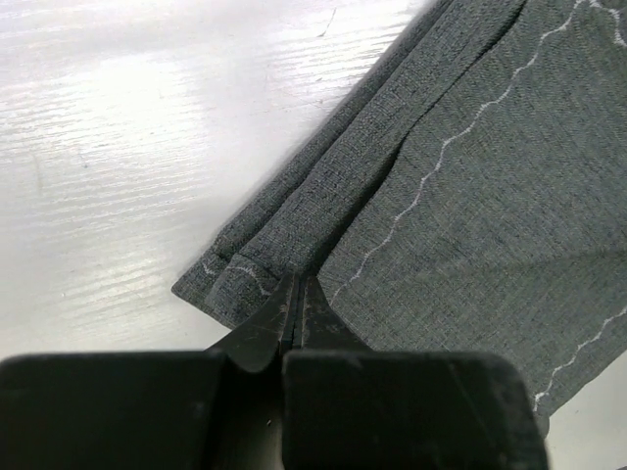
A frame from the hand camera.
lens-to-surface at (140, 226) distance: 16.3 centimeters
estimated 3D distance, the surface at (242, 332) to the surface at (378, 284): 10.9 centimeters
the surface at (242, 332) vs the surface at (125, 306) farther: the surface at (125, 306)
